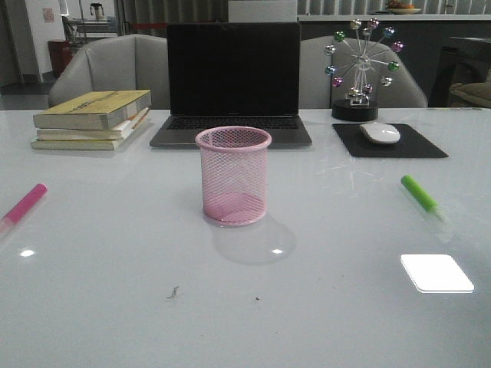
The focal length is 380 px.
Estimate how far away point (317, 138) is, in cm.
76.6
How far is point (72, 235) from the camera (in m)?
0.44
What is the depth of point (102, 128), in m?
0.68
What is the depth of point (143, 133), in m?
0.82
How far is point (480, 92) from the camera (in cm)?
156.2
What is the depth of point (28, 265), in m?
0.39
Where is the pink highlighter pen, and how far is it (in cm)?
(39, 190), 51.3 cm
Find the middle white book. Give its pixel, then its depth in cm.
(116, 133), 69.7 cm
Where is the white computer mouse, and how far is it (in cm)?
(375, 132), 70.6 cm
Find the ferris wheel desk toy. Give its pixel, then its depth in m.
(354, 105), 0.875 m
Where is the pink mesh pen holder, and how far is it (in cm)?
(234, 156), 41.3 cm
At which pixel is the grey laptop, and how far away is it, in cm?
(238, 73), 86.4 cm
